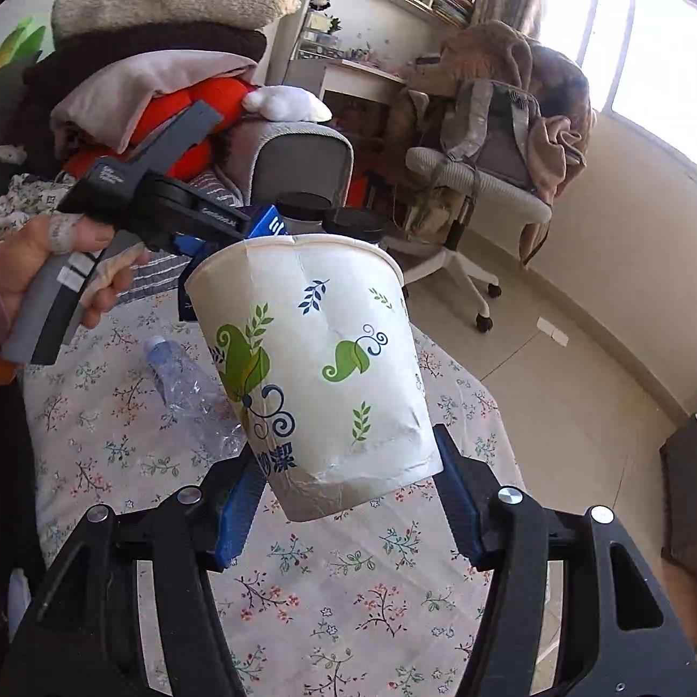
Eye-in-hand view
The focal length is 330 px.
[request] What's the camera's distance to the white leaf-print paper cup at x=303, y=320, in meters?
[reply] It's 0.086 meters away.
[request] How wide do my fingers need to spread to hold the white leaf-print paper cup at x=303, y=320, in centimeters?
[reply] I'd put it at 5.8 centimeters.
